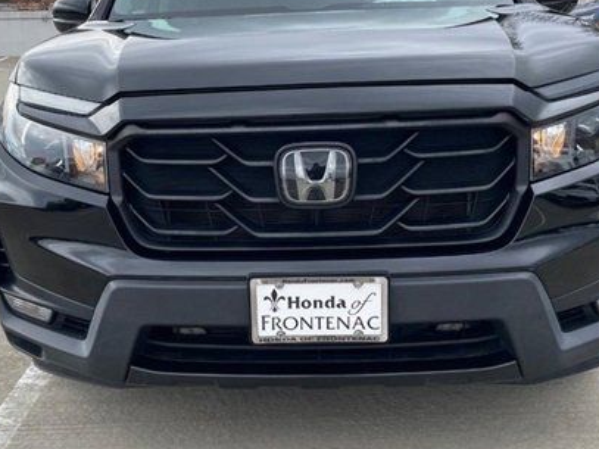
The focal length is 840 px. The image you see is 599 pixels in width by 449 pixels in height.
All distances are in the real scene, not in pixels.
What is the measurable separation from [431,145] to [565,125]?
366 millimetres

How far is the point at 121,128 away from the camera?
7.15 ft

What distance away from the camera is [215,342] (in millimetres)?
2256

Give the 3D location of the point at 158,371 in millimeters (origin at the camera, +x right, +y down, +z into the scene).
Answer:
(-379, 394, 2255)

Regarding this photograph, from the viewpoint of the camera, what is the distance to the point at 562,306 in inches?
88.3

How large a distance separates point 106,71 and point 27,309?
0.72 m

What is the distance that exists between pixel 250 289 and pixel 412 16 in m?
1.17

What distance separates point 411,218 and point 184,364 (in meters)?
0.72

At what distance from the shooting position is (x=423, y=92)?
7.04ft

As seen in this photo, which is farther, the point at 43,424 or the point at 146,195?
the point at 43,424

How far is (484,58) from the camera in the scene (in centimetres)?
223

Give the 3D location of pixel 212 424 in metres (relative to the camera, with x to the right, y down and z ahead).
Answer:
(-0.29, 0.66, 2.78)

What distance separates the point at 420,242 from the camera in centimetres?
222

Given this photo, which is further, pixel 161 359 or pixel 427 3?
pixel 427 3

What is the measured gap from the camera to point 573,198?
2.22 m

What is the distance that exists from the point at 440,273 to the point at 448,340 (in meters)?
0.21

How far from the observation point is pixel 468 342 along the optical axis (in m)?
2.25

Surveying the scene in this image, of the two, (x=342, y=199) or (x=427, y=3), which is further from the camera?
(x=427, y=3)

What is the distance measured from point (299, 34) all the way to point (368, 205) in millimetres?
620

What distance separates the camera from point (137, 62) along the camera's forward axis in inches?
90.6

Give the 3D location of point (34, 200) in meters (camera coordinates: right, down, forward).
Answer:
(-0.73, -0.06, 2.28)
